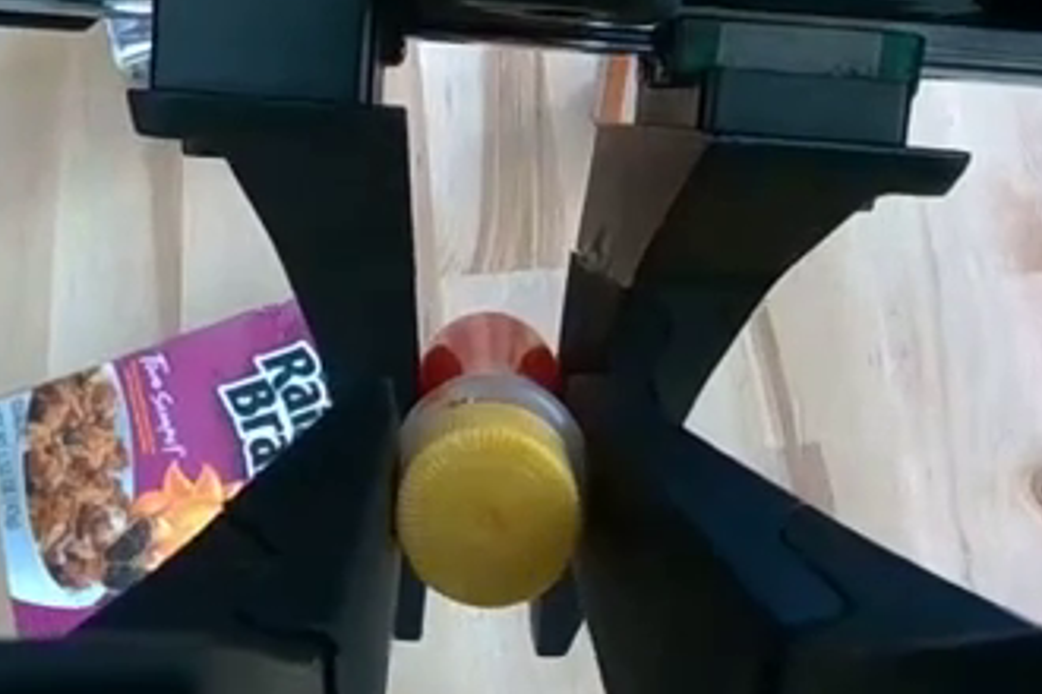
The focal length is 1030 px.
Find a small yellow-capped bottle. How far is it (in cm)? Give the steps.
Position in the image: (491, 515)
Endpoints: (401, 456), (578, 463)
Size in pixels = sqrt((578 - 401)^2 + (463 - 456)^2) = 177 px
Actual size ≈ 1.5 cm
Depth = focal length * actual size / size in pixels = 1030 * 1.5 / 177 = 8.7 cm
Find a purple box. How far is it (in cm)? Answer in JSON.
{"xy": [127, 443], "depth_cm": 28.9}
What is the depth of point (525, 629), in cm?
29.8
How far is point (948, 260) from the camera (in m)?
0.325
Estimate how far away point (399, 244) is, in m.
0.115
